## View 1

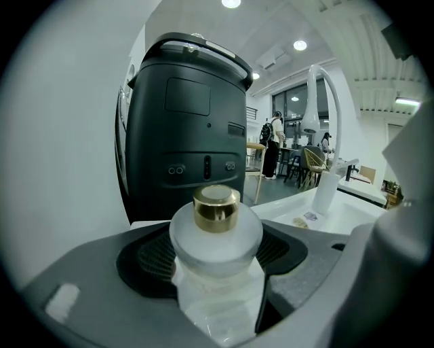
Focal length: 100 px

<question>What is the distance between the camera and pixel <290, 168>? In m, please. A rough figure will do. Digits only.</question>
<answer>2.2</answer>
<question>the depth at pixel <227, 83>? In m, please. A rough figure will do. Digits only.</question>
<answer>0.3</answer>
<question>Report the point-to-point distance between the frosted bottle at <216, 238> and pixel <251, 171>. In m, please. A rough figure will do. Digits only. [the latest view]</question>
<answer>1.1</answer>
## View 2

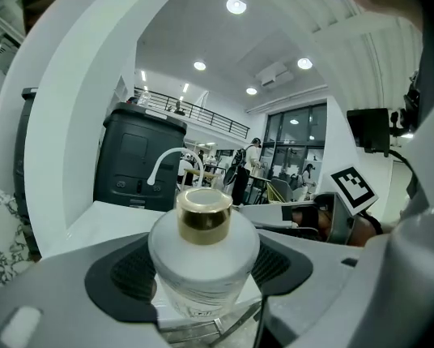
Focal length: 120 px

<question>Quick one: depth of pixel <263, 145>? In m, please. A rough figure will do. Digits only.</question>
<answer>6.2</answer>
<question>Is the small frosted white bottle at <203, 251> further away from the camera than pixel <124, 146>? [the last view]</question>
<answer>Nope.</answer>
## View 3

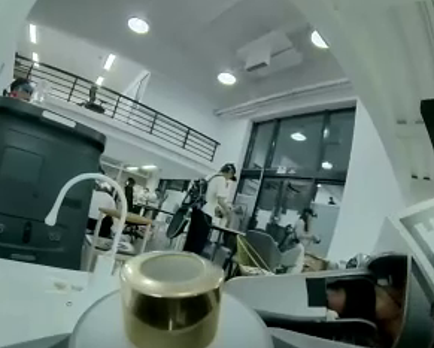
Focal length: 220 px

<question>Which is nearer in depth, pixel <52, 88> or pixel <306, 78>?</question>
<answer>pixel <52, 88></answer>
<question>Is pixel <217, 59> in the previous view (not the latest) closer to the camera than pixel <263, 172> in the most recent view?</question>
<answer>Yep.</answer>
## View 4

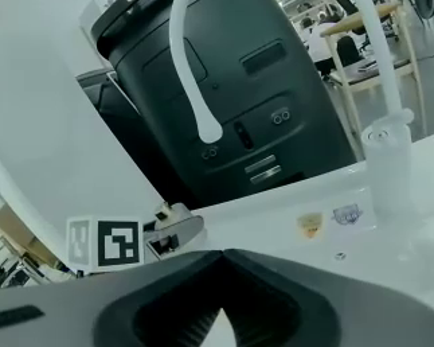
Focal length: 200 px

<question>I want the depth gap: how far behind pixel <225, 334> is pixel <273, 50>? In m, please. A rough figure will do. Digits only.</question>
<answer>0.2</answer>
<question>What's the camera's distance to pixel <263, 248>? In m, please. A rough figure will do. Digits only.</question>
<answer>0.3</answer>
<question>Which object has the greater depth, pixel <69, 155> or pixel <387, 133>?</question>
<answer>pixel <69, 155></answer>
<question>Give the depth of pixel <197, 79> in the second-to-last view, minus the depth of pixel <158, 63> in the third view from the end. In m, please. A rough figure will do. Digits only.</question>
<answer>2.9</answer>
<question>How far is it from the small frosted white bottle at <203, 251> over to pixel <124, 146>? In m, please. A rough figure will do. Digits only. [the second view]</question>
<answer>0.8</answer>
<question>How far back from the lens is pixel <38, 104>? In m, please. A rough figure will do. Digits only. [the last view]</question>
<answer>0.3</answer>
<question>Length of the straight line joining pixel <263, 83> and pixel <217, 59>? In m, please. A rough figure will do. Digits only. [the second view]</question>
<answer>2.0</answer>
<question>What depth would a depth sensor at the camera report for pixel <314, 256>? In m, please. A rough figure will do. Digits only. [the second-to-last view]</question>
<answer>4.0</answer>
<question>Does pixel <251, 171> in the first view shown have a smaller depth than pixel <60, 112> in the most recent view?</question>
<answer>Nope.</answer>
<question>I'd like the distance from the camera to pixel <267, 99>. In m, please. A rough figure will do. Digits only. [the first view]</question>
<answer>4.9</answer>
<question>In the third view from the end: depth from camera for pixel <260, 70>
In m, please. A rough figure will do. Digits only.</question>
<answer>4.0</answer>
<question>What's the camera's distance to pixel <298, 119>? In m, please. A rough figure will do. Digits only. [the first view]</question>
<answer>3.8</answer>
